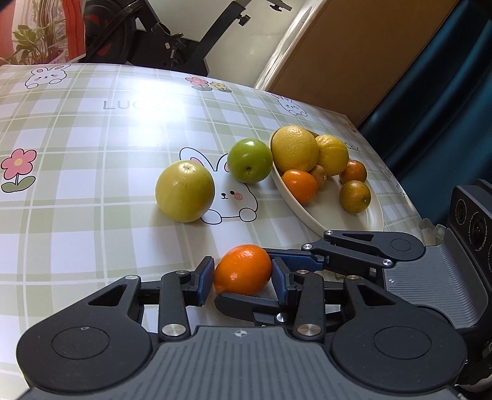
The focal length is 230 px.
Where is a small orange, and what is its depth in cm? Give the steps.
Location: (301, 184)
Edge pixels: (290, 169), (312, 198)
Size in the image = √((312 - 290)² + (198 - 169)²) = 36 px
True size ≈ 3.7 cm
Depth = focal length × true size / size in the image = 230 × 3.7 / 36 = 23.6 cm
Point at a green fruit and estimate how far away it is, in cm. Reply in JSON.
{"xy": [185, 188], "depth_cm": 15.0}
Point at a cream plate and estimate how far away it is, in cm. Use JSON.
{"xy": [323, 213], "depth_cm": 25.7}
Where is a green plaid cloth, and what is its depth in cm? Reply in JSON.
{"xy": [103, 130], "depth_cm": 19.3}
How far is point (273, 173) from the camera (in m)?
0.230
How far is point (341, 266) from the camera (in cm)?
15.0
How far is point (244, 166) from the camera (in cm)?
20.6
